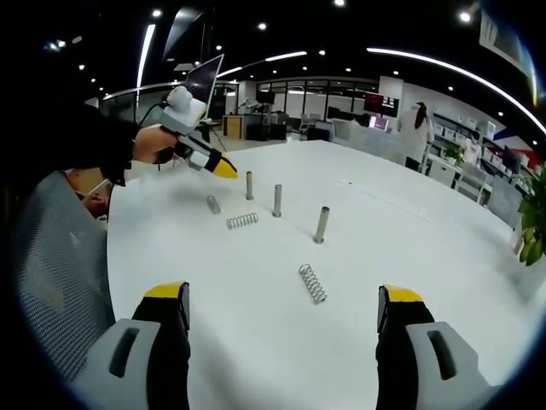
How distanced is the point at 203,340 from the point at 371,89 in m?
6.508

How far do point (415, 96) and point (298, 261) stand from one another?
6002 mm

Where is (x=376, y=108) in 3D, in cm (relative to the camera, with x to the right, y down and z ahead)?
(169.1, -177.5, 249.9)

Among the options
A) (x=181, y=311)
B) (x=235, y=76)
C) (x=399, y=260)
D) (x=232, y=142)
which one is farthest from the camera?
(x=235, y=76)

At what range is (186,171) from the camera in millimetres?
508

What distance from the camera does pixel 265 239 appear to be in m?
0.268

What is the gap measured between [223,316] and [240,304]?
0.076 ft

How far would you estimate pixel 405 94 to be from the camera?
3.585 m

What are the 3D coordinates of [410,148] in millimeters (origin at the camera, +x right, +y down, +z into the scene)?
(1590, -742, 1701)

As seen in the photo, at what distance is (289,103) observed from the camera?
18.836 ft

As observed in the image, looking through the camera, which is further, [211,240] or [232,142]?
[232,142]

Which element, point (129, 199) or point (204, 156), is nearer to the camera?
point (204, 156)

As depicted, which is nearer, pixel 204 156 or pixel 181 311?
pixel 181 311

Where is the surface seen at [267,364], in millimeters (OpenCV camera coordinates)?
(-12, 138, 117)

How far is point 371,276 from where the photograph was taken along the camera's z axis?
212 millimetres

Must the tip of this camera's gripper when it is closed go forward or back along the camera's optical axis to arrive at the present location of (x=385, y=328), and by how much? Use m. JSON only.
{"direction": "back", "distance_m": 0.069}

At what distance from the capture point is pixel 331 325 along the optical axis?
154 mm

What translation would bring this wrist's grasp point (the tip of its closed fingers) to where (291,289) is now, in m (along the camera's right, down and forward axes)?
(0.009, 0.032, 0.069)

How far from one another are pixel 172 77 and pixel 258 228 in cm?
692.5

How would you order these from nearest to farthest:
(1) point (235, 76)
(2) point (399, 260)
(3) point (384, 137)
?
(2) point (399, 260), (3) point (384, 137), (1) point (235, 76)

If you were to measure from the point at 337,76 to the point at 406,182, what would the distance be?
6149 mm

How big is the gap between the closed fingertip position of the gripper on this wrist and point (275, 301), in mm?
67

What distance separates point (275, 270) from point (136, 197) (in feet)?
1.288

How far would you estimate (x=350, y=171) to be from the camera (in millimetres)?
600

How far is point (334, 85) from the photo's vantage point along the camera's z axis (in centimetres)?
487.8

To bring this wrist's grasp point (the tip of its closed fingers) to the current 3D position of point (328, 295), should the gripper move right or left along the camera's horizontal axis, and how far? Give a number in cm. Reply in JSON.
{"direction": "right", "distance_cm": 5.1}

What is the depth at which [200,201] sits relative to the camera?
0.352 m
